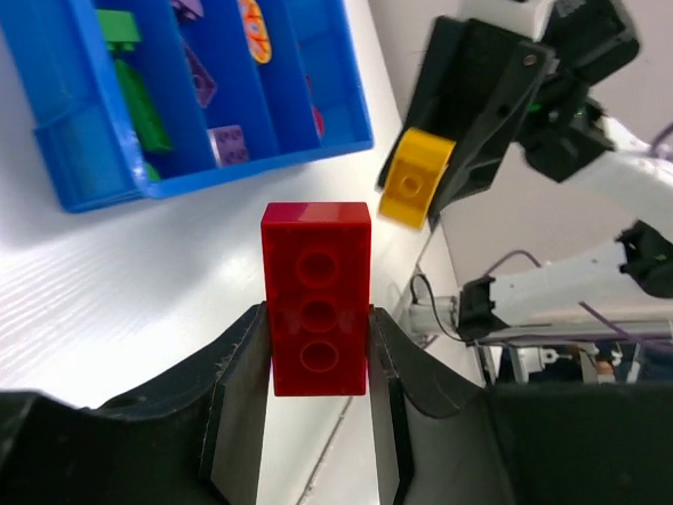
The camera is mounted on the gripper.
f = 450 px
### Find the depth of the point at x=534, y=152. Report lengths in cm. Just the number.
40.9

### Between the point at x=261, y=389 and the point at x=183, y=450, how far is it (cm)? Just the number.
6.2

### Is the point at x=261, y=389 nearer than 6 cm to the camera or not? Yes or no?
no

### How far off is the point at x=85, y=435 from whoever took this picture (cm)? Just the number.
4.5

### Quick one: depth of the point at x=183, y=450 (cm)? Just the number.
6.3

